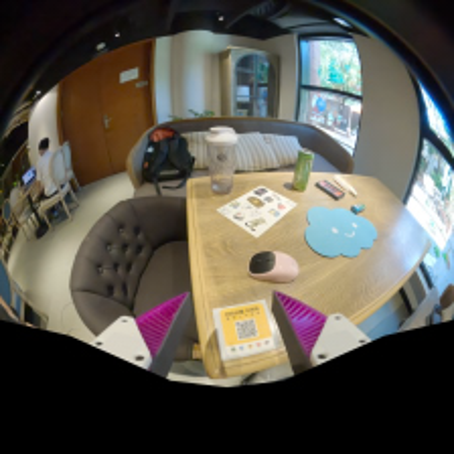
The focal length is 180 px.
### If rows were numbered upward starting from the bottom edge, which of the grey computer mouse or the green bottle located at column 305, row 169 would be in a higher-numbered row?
The green bottle

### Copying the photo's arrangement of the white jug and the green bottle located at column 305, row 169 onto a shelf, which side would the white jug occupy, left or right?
Left

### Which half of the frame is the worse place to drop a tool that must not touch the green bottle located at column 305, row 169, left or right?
Right

